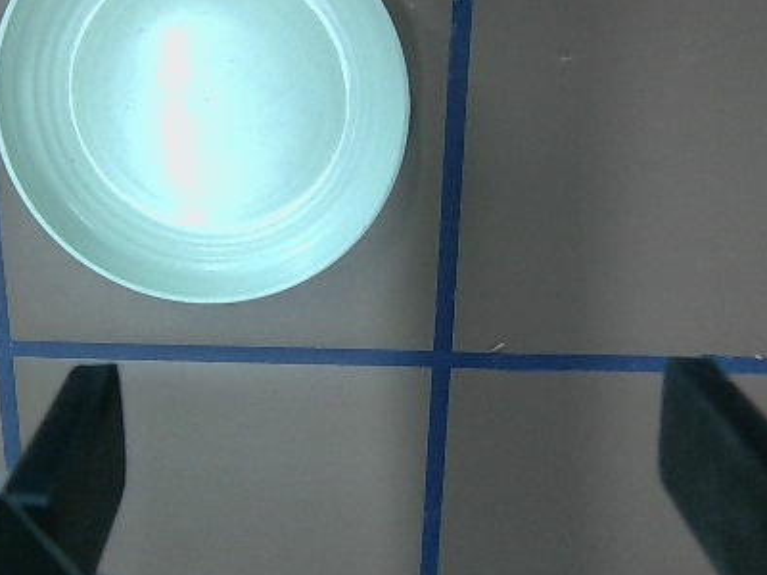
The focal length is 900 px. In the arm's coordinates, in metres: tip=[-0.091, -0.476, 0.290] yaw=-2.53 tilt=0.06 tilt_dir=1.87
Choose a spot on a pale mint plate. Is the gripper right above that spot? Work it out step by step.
Pale mint plate: at (202, 79)
Where the gripper would land: (374, 91)
Error right in the image ≈ -0.083 m
Error up in the image ≈ 0.005 m
Image right, in the arm's axes = (cos(yaw), sin(yaw)) = (cos(-2.53), sin(-2.53)) = (-0.819, -0.574)
Image up, in the arm's axes = (-sin(yaw), cos(yaw)) = (0.574, -0.819)
Move = error right × image right + error up × image up = -0.083 × (-0.819, -0.574) + 0.005 × (0.574, -0.819) = (0.071, 0.044) m
Goal = tip + move = (-0.091, -0.476) + (0.071, 0.044) = (-0.020, -0.432) m
Distance to move = √(0.071² + 0.044²) = 0.084 m
Lined up (within 0.02 m)? 0.084 ≥ 0.02, so no
